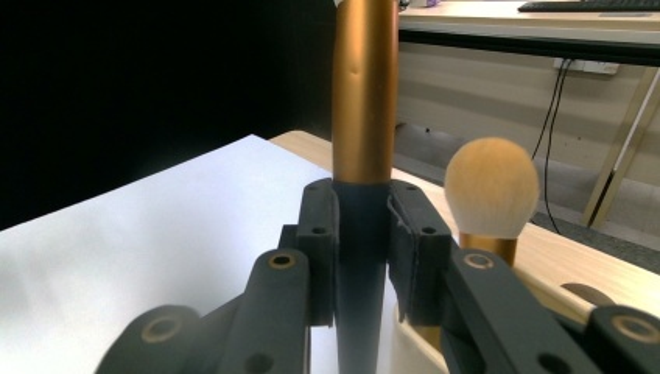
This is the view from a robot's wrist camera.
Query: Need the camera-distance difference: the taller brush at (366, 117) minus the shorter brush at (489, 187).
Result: -9.8 cm
